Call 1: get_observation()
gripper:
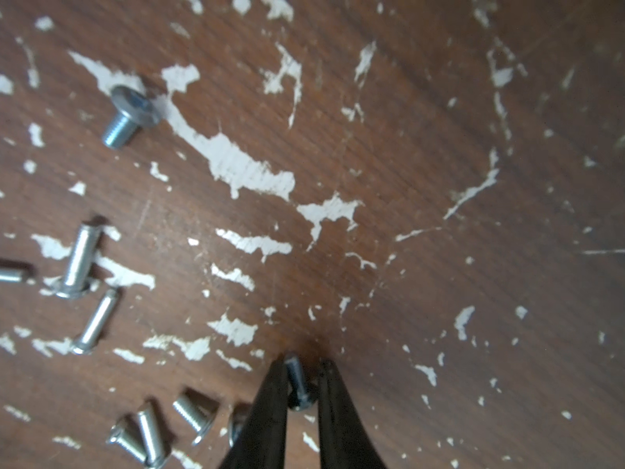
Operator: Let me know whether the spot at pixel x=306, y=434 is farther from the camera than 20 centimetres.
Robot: No
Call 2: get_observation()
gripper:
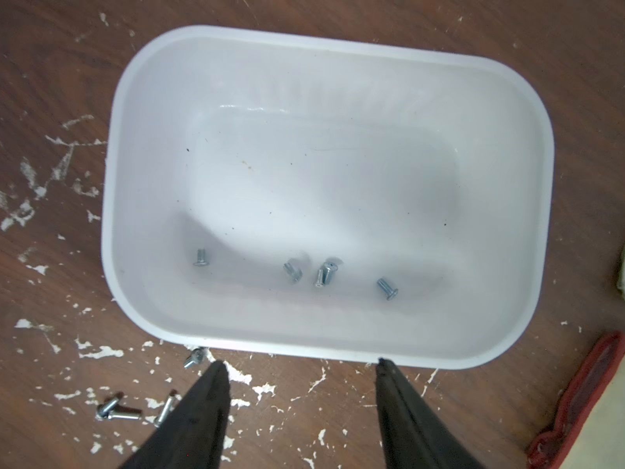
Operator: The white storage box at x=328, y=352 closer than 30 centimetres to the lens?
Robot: Yes
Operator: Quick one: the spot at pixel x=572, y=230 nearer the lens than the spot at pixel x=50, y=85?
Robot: No
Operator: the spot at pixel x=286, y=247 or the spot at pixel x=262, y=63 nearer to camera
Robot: The spot at pixel x=262, y=63
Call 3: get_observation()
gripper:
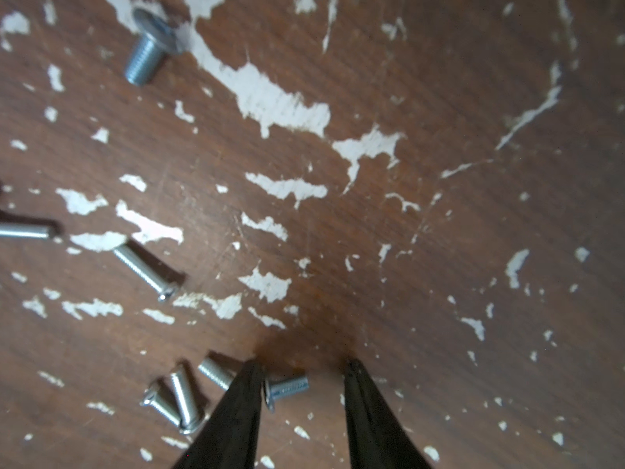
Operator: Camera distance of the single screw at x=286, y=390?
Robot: Approximately 9.5 centimetres
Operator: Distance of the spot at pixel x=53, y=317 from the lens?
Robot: Approximately 9.1 centimetres
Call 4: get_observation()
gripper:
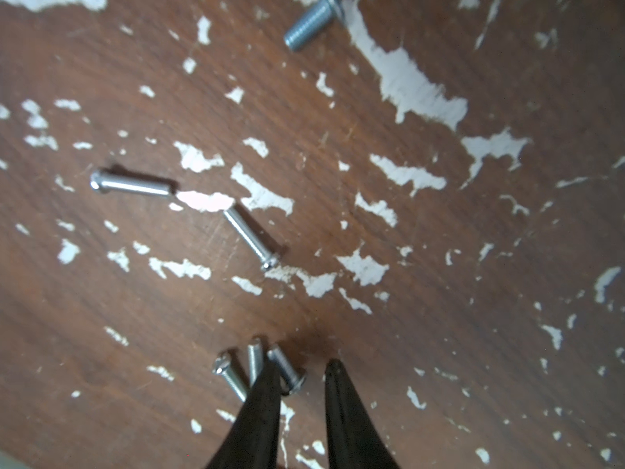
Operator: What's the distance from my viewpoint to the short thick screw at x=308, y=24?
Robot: Approximately 6.6 centimetres
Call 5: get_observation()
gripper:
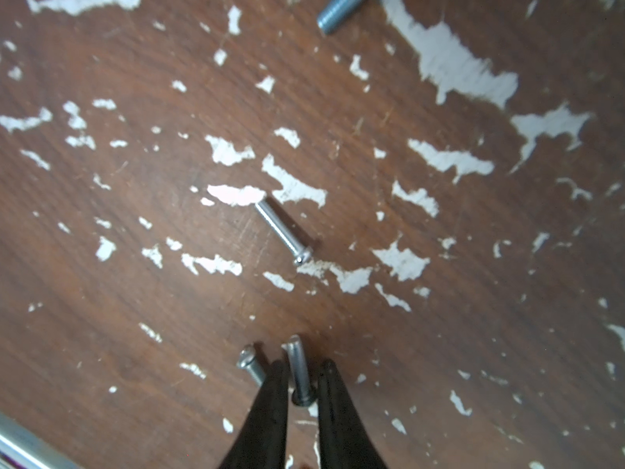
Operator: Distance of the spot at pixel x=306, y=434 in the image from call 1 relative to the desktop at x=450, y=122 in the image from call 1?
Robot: Approximately 11.5 centimetres
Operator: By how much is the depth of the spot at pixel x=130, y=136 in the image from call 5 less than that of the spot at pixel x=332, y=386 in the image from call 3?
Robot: 2.0 centimetres
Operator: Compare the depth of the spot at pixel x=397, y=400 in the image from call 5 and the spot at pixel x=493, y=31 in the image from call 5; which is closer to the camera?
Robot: The spot at pixel x=493, y=31 in the image from call 5
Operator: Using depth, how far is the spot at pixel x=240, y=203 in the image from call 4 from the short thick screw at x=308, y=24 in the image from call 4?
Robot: Approximately 5.0 centimetres
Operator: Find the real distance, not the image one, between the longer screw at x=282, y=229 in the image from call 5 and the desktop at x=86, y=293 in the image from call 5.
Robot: Approximately 8.2 centimetres
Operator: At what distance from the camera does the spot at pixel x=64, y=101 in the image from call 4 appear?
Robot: Approximately 7.5 centimetres
